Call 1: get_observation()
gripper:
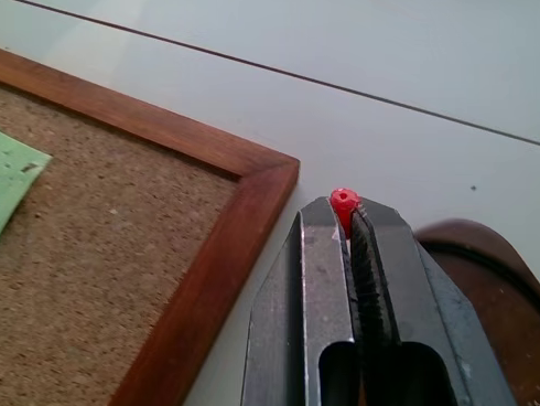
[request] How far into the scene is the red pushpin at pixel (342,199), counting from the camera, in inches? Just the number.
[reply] 3.8
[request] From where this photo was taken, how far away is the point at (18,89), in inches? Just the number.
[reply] 8.0
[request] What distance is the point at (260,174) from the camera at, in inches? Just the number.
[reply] 7.1
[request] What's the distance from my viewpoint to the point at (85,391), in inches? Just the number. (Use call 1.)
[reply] 5.5
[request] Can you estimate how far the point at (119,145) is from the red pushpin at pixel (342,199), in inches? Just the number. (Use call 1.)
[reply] 5.0
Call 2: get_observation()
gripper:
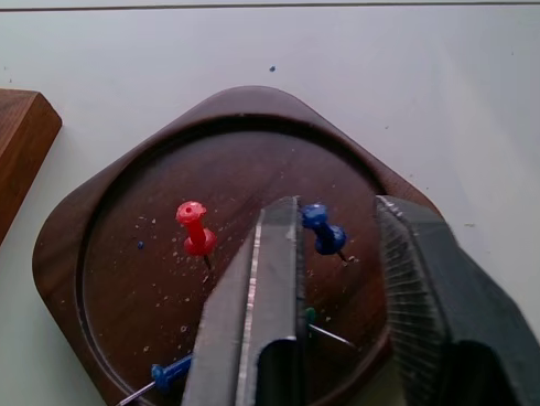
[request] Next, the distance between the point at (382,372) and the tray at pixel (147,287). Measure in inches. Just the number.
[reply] 2.5
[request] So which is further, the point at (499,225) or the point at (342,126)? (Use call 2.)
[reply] point at (342,126)
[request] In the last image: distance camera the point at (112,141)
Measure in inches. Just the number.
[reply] 6.1
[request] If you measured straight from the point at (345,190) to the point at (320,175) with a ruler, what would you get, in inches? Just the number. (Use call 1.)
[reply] 3.8
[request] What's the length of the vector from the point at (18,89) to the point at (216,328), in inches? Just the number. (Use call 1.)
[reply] 5.9
